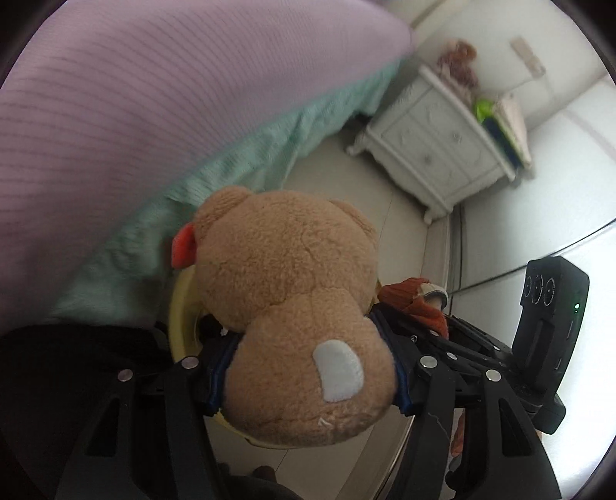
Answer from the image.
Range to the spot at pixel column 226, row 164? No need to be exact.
199 mm.

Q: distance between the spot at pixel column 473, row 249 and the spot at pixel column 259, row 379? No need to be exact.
844 mm.

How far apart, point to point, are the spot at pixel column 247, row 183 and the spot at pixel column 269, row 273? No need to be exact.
246 mm.

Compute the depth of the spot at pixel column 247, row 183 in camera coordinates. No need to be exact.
302 mm.

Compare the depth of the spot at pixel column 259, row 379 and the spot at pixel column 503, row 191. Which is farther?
The spot at pixel column 503, row 191.

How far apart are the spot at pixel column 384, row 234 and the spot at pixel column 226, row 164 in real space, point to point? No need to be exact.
665 mm.

